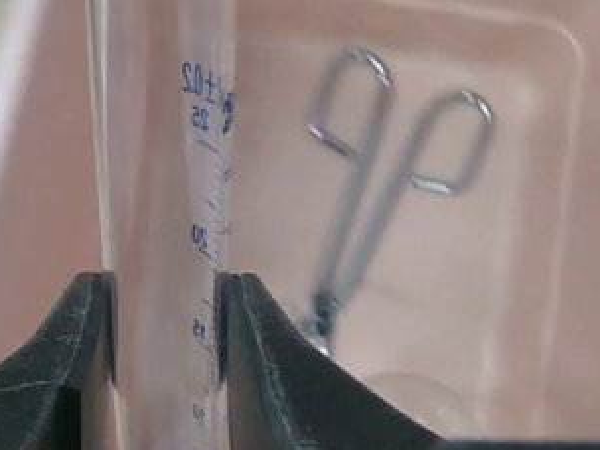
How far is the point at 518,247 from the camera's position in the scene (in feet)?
1.249

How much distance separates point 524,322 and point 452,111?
9.8cm

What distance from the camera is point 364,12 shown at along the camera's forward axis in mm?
376

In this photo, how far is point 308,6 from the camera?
0.377 meters

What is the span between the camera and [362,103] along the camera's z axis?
0.396 metres

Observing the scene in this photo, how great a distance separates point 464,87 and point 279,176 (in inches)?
3.62

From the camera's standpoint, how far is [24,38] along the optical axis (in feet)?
0.806

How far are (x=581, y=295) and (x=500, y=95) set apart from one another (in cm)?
10.7

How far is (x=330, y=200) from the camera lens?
38.7 centimetres

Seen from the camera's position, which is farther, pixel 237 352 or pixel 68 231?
pixel 68 231

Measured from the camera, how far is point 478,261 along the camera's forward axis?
0.383 m

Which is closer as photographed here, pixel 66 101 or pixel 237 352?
pixel 237 352

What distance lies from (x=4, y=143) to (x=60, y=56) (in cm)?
4.0

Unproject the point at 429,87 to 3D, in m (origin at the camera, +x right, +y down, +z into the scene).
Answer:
(0.057, -0.062, 0.397)

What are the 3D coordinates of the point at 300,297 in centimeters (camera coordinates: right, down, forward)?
(-0.1, 3.1, 37.9)

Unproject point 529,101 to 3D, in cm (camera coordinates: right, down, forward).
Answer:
(9.8, -5.4, 38.9)

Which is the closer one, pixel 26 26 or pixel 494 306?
pixel 26 26

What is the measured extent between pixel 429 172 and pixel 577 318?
0.096 m

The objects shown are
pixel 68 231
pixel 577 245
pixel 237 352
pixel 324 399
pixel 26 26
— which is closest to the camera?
pixel 324 399

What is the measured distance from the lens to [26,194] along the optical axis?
256mm

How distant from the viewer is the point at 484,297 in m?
0.380

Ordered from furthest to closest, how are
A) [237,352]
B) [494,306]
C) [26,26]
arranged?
1. [494,306]
2. [26,26]
3. [237,352]

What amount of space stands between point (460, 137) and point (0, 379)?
323 mm
